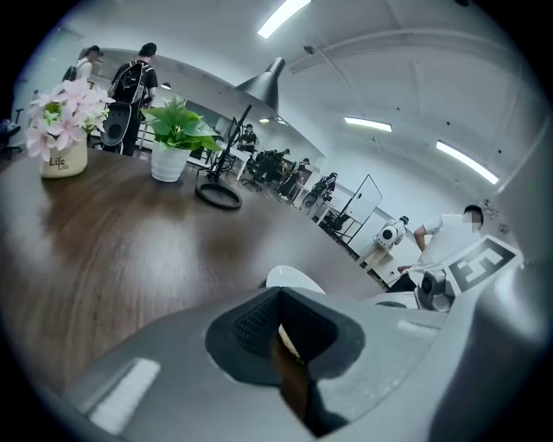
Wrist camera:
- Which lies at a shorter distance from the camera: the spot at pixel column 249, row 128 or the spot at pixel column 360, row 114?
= spot at pixel column 360, row 114
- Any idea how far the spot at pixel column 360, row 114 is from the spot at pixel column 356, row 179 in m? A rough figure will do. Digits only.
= 1.8
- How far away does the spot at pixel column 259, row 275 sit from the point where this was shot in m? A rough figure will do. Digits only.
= 0.2
